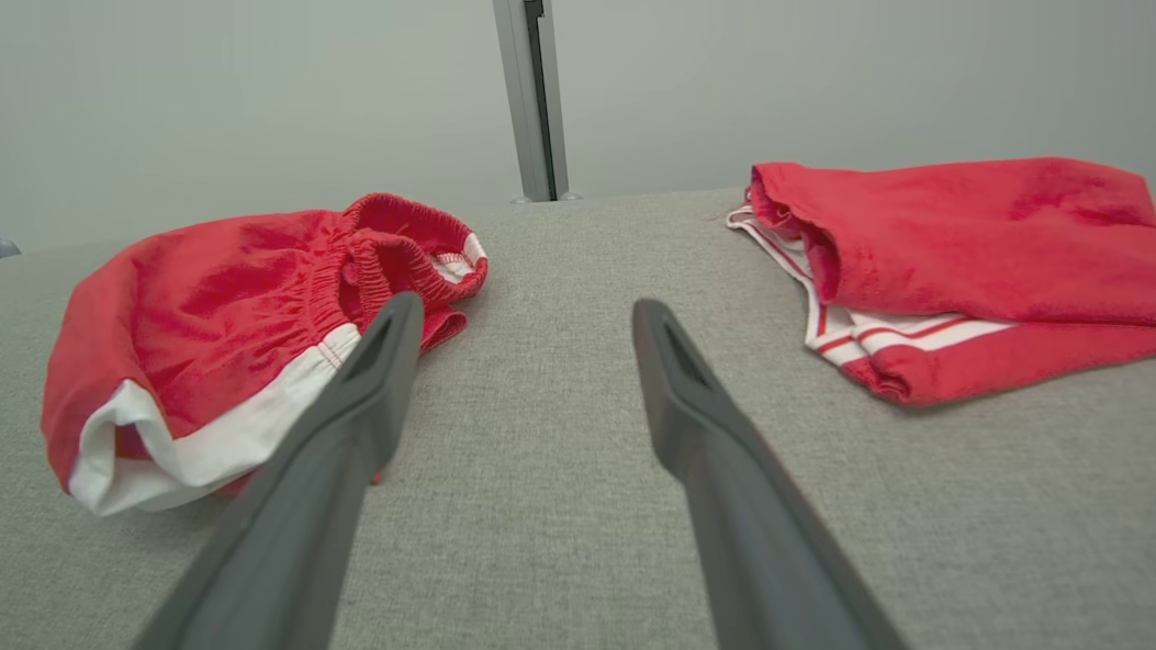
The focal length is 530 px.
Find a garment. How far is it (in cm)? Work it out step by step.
Location: (215, 323)
Edges: (47, 453), (421, 205)
Apparent size = √((421 - 47)² + (453 - 205)²) = 449 px
Actual size ≈ 19.9 cm
Distance from the camera = focal length × actual size / apparent size = 530 × 19.9 / 449 = 23.5 cm
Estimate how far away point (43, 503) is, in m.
0.227
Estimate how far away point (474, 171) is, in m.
0.730
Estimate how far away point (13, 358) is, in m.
0.330
